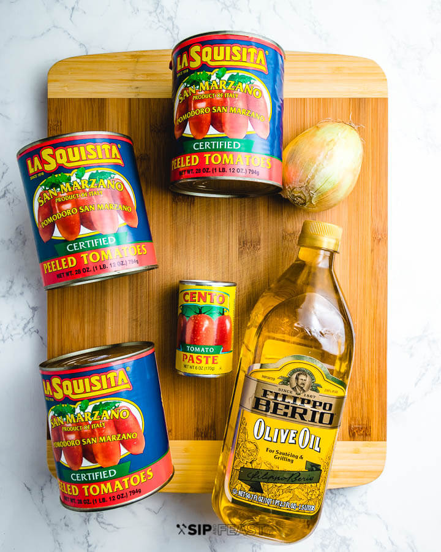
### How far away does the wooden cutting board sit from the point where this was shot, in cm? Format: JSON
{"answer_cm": 61.8}

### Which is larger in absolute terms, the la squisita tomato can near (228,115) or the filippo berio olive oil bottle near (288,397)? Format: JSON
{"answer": "filippo berio olive oil bottle"}

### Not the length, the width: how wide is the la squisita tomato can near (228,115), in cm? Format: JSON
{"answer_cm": 9.1}

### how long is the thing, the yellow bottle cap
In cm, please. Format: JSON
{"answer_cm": 3.6}

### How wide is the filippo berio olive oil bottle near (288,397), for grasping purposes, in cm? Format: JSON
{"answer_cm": 9.7}

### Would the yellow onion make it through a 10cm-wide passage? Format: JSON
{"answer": true}

